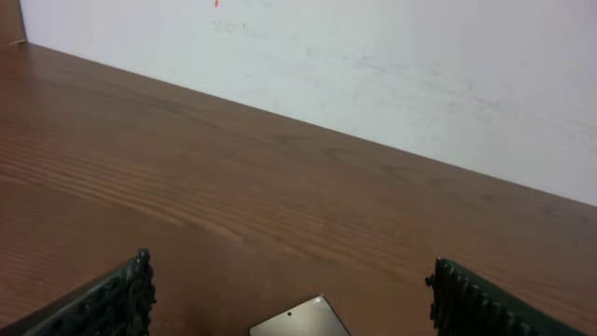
Can you tell how far the phone is from the camera? Answer in a sentence. The depth is 9.9 in.
From the wrist cam's point of view, where is the phone relative to the gripper's aim, horizontally and vertically? Reply in plain English. 0.3 in to the right and 6.0 in down to line up with the phone.
